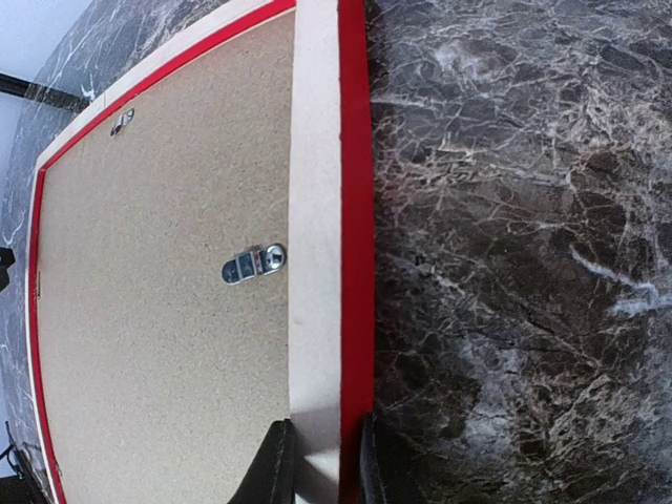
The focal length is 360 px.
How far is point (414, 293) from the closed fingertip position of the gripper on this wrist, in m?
0.05

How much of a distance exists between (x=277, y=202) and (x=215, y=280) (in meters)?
0.04

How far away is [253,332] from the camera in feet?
0.37

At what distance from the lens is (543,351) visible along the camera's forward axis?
7.6 centimetres

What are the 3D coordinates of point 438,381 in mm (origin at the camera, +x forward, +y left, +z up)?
(90, -30, -35)

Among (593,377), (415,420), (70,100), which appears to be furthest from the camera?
(70,100)

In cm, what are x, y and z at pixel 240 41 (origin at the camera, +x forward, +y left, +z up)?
(12.9, 3.5, 8.7)

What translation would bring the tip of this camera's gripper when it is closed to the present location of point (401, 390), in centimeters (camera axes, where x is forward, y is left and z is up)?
(0.2, -2.1, 1.3)

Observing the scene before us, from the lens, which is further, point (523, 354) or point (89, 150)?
point (89, 150)

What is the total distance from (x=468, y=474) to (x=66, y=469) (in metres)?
0.34

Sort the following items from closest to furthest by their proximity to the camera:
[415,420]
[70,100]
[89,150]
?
[415,420]
[89,150]
[70,100]

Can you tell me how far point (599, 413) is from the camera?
0.07 metres

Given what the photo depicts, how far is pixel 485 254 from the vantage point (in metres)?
0.09

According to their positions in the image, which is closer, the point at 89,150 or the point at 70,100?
the point at 89,150

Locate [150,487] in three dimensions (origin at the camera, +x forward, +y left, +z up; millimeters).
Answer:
(146, 93, -124)

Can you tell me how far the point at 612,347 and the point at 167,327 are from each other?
15.4 cm

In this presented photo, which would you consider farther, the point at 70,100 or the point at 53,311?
the point at 70,100

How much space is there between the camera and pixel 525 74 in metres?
0.08

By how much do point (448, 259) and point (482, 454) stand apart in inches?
2.16

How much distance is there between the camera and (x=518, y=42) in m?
0.08

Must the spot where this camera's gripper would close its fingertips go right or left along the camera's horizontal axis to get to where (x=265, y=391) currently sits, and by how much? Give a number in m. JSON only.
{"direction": "left", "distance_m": 0.020}

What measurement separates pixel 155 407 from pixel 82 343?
0.09 m

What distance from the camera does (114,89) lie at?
0.18m

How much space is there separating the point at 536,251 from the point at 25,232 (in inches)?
19.56

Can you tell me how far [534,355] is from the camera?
77 mm

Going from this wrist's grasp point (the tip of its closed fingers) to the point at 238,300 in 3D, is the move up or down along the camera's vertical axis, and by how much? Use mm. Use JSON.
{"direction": "up", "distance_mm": 36}

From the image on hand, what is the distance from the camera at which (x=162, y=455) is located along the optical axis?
5.50 inches
